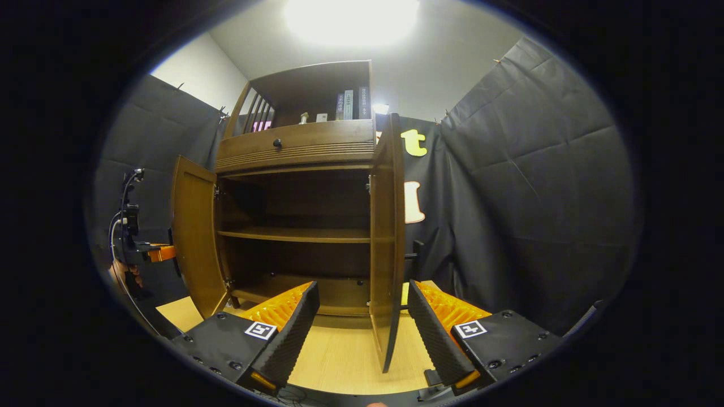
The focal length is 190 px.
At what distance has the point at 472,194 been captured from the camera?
934 millimetres

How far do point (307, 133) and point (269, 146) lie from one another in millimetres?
129

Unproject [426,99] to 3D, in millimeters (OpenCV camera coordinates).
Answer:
(614, -1186, 1395)

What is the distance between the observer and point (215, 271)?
0.451 m

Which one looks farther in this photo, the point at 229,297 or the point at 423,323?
the point at 229,297

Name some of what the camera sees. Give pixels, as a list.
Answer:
- table [339, 356]
- shelves [294, 233]

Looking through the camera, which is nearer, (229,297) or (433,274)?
(229,297)

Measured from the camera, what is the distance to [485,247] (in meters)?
0.798

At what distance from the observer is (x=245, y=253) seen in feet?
2.119

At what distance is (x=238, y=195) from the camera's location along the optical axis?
0.619 metres

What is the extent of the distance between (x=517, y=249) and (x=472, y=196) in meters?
0.474

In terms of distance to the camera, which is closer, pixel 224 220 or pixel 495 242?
pixel 224 220

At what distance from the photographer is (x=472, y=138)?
88.6 centimetres

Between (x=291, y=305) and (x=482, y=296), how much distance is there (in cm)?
106.1

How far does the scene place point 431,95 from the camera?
1373 mm

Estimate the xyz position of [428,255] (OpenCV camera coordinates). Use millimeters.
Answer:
(470, 392, 1213)

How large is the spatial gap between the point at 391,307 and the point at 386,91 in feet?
6.063

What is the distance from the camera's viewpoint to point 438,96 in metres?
1.364
